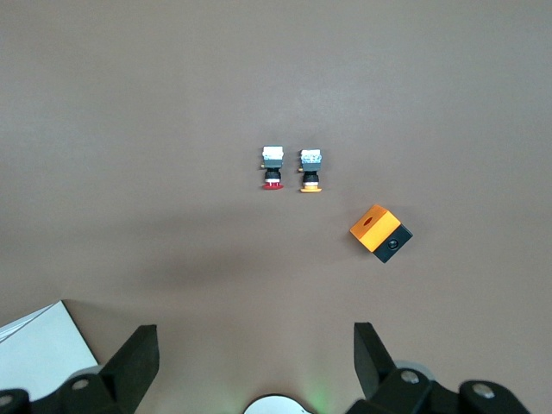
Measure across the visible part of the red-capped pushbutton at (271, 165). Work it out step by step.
Physical size: about 7.7 cm
Edge pixels: (271, 189), (272, 146)
Size in pixels = sqrt((272 - 271)^2 + (189 - 146)^2) = 43 px
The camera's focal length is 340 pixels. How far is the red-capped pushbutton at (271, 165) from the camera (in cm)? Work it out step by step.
Distance = focal length * physical size / size in pixels = 340 * 7.7 / 43 = 60.9 cm
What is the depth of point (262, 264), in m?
0.657
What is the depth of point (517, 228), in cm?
65.5
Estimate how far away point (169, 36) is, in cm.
58.1
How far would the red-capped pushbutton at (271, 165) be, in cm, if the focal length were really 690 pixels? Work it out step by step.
Distance = focal length * physical size / size in pixels = 690 * 7.7 / 43 = 123.6 cm
